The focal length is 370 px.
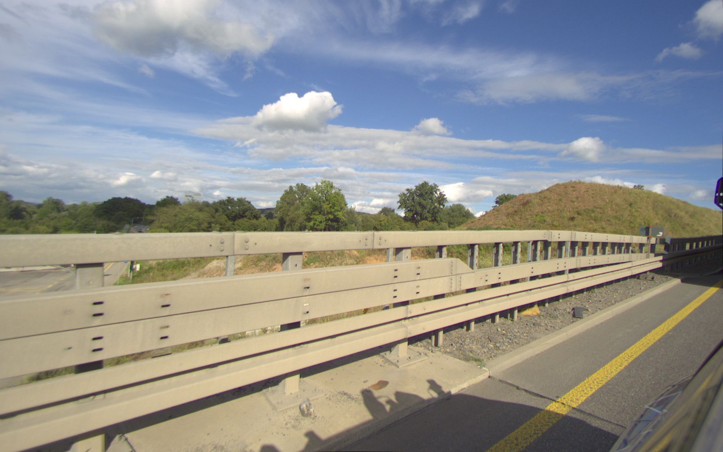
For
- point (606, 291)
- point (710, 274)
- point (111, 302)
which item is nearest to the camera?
point (606, 291)

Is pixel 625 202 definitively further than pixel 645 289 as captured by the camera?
Yes

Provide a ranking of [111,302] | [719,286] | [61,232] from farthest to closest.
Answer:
[111,302], [719,286], [61,232]

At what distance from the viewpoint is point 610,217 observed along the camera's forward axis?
217ft

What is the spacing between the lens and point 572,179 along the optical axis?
3112 inches

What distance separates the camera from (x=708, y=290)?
8850 mm

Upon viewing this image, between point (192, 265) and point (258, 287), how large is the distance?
56.4ft

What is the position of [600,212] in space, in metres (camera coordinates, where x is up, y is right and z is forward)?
(1.68, 44.32, 67.93)

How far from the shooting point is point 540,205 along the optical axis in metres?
75.6

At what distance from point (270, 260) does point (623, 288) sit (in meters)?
47.3

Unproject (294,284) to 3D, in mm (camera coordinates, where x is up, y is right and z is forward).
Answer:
(-7196, -7429, 44840)

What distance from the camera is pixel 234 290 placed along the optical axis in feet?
140

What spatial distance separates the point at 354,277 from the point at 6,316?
32846 mm

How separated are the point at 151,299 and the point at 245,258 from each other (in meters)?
16.4

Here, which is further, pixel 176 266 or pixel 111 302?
pixel 176 266

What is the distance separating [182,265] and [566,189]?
7313cm

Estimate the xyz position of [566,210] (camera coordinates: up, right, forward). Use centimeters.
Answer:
(200, 3961, 7061)

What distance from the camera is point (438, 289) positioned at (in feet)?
71.4

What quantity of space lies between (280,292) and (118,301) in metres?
16.0

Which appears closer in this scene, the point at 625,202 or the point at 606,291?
the point at 606,291

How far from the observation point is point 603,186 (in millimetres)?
76660

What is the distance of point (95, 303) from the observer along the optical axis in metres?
37.3

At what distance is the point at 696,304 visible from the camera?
726 centimetres
